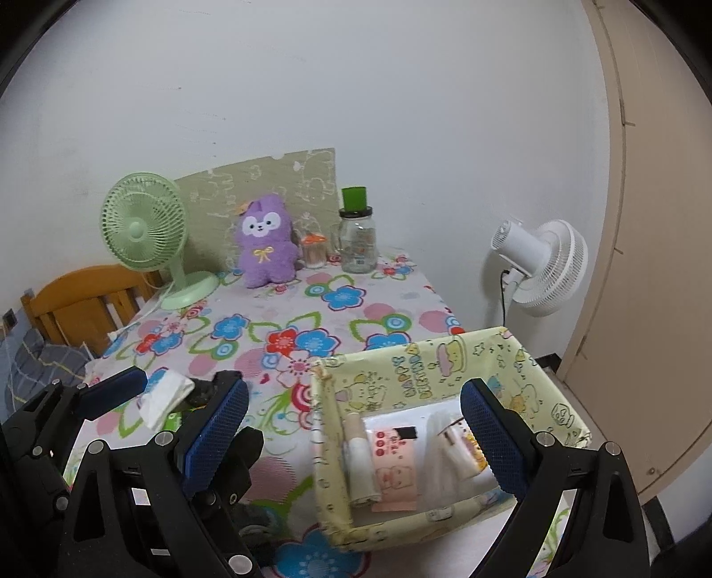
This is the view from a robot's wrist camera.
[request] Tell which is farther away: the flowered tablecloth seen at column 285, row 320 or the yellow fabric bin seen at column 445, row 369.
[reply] The flowered tablecloth, by depth.
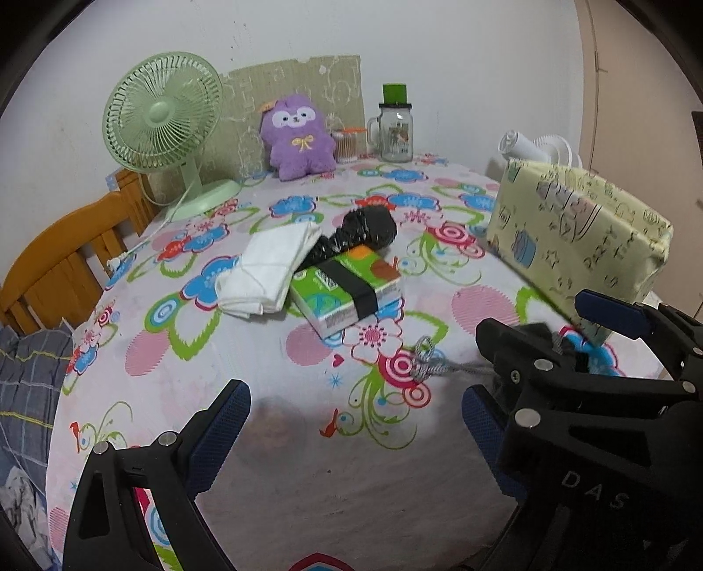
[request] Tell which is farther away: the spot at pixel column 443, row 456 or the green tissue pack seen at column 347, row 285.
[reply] The green tissue pack seen at column 347, row 285, by depth.
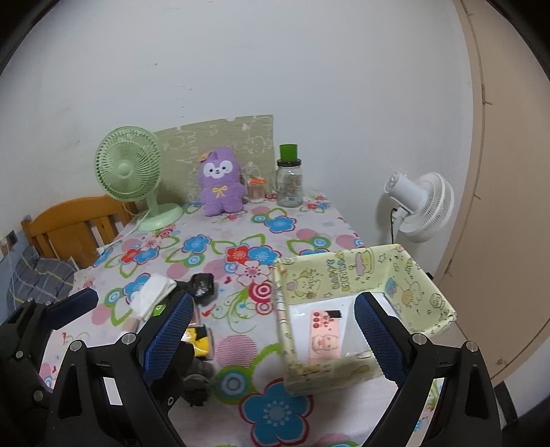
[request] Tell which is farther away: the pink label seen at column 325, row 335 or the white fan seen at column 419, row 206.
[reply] The white fan, by depth.
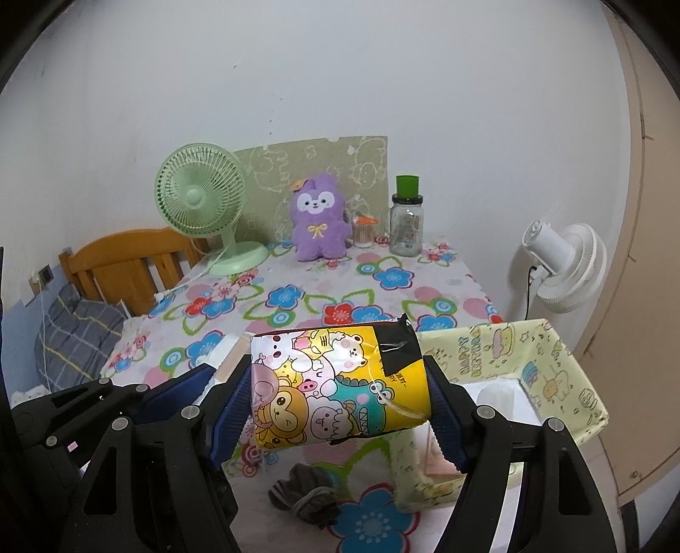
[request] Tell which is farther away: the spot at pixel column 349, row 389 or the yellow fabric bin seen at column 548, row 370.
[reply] The yellow fabric bin seen at column 548, row 370, by depth.
